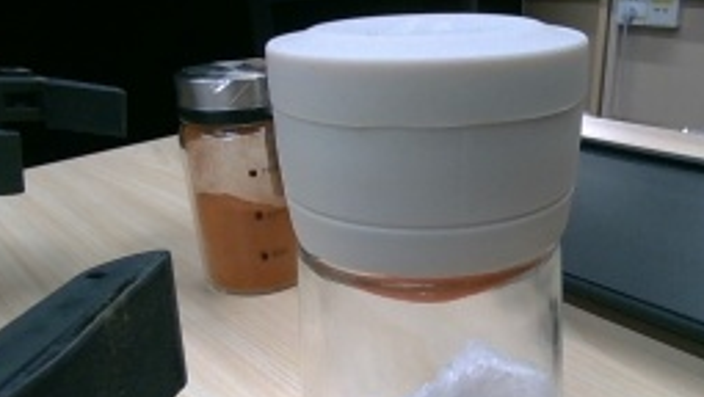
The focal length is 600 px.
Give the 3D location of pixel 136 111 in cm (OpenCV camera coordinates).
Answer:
(-48.0, -19.4, 142.0)

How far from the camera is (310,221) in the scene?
11.0cm

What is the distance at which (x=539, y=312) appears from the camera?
11.3 centimetres

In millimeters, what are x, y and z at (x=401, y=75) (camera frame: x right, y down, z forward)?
(8, -18, 90)

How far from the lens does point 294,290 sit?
32.8 cm

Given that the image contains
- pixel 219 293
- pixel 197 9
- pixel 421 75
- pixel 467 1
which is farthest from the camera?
pixel 197 9

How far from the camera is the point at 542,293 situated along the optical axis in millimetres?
113

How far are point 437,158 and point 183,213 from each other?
373 millimetres

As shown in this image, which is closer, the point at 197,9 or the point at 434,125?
the point at 434,125

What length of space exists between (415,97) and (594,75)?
1859 millimetres

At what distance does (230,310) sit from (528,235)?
0.772 feet

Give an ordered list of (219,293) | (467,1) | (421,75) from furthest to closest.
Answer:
(467,1) → (219,293) → (421,75)

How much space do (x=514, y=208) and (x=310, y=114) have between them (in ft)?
0.12

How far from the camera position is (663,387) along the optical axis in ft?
0.75

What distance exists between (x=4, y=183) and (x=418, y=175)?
0.21m

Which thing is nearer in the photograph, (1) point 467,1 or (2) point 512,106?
(2) point 512,106

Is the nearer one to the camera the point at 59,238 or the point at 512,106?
the point at 512,106

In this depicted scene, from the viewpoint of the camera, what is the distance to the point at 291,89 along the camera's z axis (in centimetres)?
10.2

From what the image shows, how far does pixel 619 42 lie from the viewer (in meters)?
1.68

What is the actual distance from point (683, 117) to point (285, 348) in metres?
1.67

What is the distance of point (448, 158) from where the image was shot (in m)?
0.09

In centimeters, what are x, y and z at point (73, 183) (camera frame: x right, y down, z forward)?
(-22.6, -1.2, 51.7)

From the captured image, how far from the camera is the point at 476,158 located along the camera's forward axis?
0.09 meters
